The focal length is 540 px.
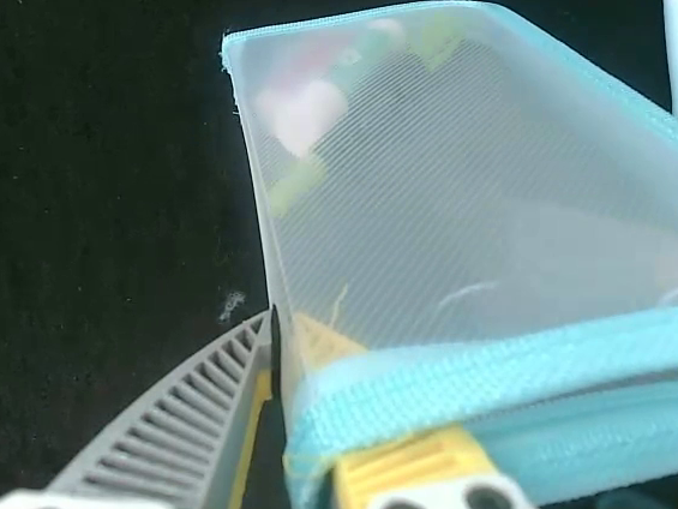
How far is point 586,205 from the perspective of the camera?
0.180 metres

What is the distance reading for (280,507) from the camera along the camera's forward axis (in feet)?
0.850

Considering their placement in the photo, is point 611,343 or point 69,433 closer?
point 611,343

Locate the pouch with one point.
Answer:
(467,209)

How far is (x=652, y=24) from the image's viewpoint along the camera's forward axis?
267mm

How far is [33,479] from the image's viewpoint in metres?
0.256

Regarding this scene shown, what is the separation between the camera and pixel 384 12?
25.7 centimetres

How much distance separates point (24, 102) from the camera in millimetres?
256

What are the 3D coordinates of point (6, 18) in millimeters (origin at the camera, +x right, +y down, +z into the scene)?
(-157, -112, 256)

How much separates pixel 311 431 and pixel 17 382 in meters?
0.227

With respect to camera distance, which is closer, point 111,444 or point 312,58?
point 111,444

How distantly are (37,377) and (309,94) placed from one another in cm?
18.1

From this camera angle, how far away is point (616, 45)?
26.6 centimetres

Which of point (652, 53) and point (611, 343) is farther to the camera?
point (652, 53)

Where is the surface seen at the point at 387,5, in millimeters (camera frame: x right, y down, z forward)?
(23, -119, 261)

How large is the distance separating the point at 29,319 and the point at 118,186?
0.246 ft

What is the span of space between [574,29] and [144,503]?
27.7 centimetres

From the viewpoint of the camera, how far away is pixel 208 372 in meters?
0.107
